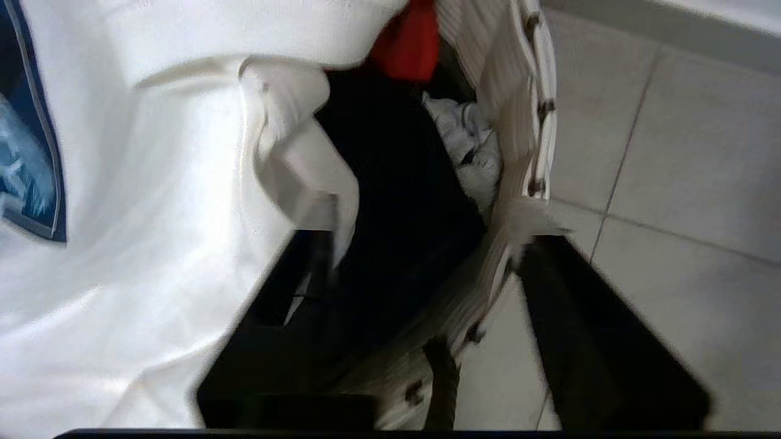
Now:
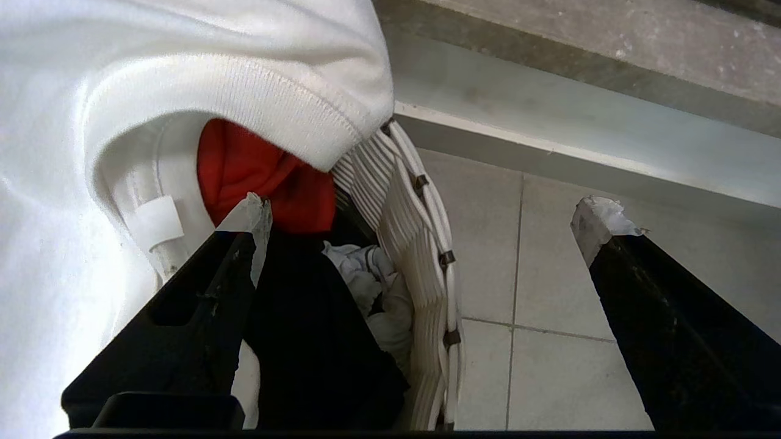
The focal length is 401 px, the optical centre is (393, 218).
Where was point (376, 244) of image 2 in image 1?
[474, 100]
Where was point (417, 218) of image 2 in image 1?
[522, 65]
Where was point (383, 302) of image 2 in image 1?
[474, 156]
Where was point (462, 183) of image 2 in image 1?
[582, 52]
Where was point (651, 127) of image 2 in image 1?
out of view
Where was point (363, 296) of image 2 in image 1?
[455, 148]
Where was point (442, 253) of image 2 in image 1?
[542, 104]
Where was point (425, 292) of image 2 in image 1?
[518, 146]
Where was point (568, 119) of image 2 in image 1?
out of view
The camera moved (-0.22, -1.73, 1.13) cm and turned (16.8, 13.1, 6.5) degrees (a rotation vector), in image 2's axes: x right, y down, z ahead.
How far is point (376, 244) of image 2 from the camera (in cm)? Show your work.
Same point in image 1: (474, 100)
Lens distortion: small
Without the rotation = (474, 100) rotated by (-16.8, -13.1, -6.5) degrees = (373, 219)
Shift in y = 219 − 244 = -25 px
Pixels from centre = 219 − 218 = 1 px
Depth = (focal length × move down − pixels from centre × move ahead) ÷ shift = (401 × (-1.73) − 1 × 1.13) ÷ (-25) = (-693.73 − 1.13) ÷ (-25) = -694.86 ÷ (-25) = 27.8 cm
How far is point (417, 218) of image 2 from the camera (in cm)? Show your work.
Same point in image 1: (522, 65)
Lens distortion: small
Without the rotation = (522, 65) rotated by (-16.8, -13.1, -6.5) degrees = (411, 186)
Shift in y = 186 − 218 = -32 px
Pixels from centre = 186 − 218 = -32 px
Depth = (focal length × move down − pixels from centre × move ahead) ÷ shift = (401 × (-1.73) − (-32) × 1.13) ÷ (-32) = (-693.73 − (-36.16)) ÷ (-32) = -657.57 ÷ (-32) = 20.5 cm
